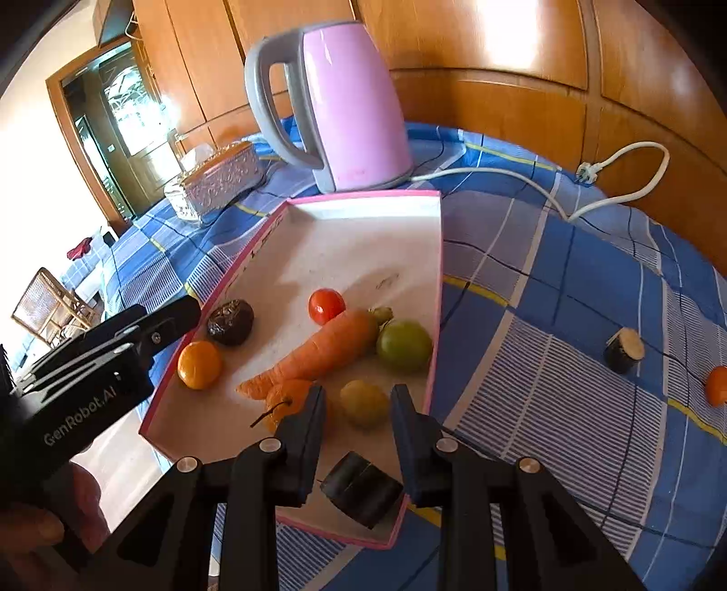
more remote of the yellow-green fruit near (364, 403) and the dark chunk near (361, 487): yellow-green fruit
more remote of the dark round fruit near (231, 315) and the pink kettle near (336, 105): pink kettle
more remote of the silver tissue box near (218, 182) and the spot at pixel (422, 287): silver tissue box near (218, 182)
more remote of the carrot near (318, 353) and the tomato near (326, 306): tomato
